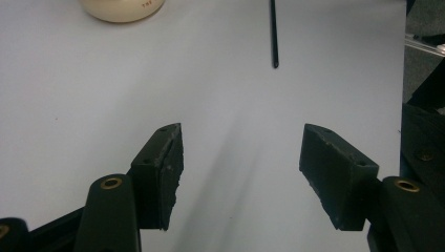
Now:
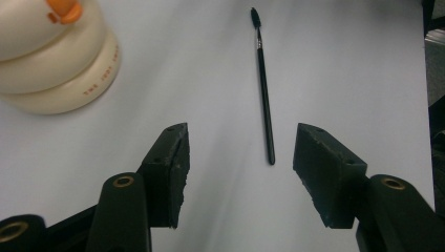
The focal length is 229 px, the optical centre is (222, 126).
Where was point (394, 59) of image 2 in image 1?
[380, 13]
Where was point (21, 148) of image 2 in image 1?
[91, 43]
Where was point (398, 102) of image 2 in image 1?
[380, 41]
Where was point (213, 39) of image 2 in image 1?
out of view
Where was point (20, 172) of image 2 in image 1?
[90, 57]
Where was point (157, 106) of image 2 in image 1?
[192, 27]
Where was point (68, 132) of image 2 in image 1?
[125, 37]
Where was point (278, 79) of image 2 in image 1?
[286, 18]
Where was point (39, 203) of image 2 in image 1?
[102, 76]
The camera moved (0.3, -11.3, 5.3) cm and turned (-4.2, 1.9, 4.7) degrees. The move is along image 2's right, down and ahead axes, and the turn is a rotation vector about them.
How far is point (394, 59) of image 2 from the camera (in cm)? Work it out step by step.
Same point in image 1: (380, 13)
Lens distortion: small
With the camera's turn undone = (380, 13) rotated by (4.2, -1.9, -4.7) degrees = (365, -19)
Parallax in y = -19 - 59 = -78 px
Pixels from centre = -19 - 126 = -145 px
Depth = (focal length × move down - pixels from centre × move ahead) / parallax = (229 × (-11.3) - (-145) × 5.3) / (-78) = (-2587.7 - (-768.5)) / (-78) = -1819.2 / (-78) = 23.3 cm
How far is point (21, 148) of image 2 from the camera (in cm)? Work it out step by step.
Same point in image 1: (91, 43)
Lens distortion: small
With the camera's turn undone = (91, 43) rotated by (4.2, -1.9, -4.7) degrees = (69, 34)
Parallax in y = 34 - 148 = -114 px
Pixels from centre = 34 - 126 = -92 px
Depth = (focal length × move down - pixels from centre × move ahead) / parallax = (229 × (-11.3) - (-92) × 5.3) / (-114) = (-2587.7 - (-487.6)) / (-114) = -2100.1 / (-114) = 18.4 cm
